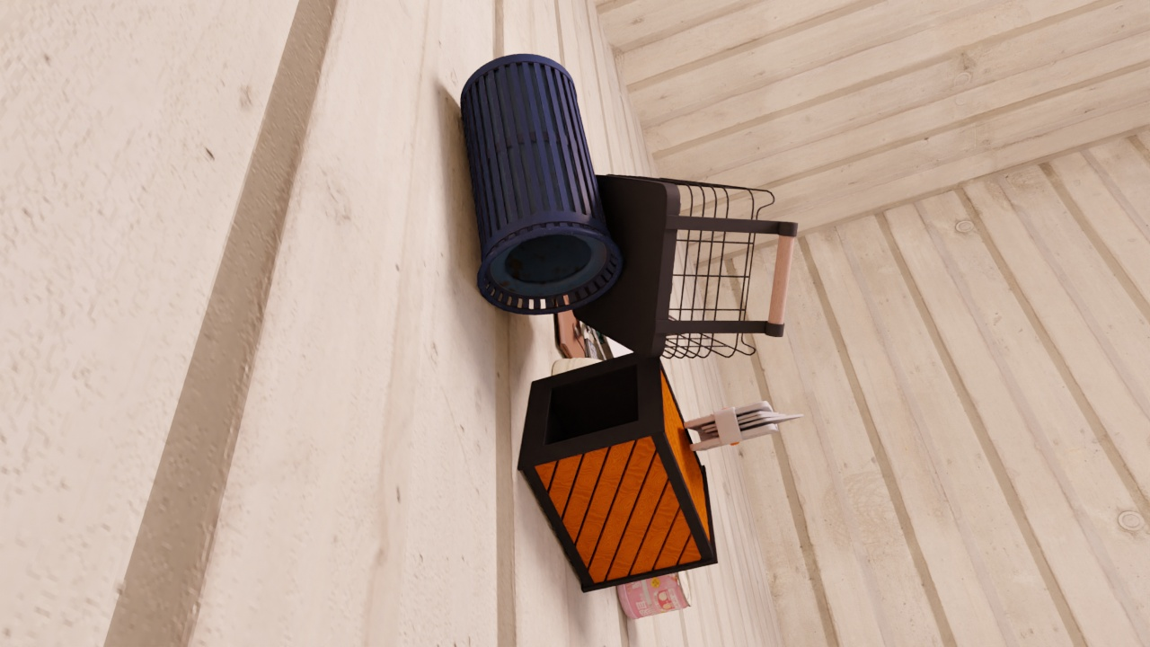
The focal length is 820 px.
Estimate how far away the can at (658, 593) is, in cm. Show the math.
Opposite edges: (619, 602), (689, 587)
Real span: about 8.4 cm
Span in the image = sqrt((689 - 619)^2 + (602 - 587)^2) = 72 px
Distance from the camera = focal length * real span / span in the image = 820 * 8.4 / 72 = 95.7 cm
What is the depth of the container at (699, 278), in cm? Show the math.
Opposite edges: (573, 312), (784, 311)
Real span: about 21.7 cm
Span in the image = sqrt((784 - 573)^2 + (312 - 311)^2) = 211 px
Distance from the camera = focal length * real span / span in the image = 820 * 21.7 / 211 = 84.3 cm
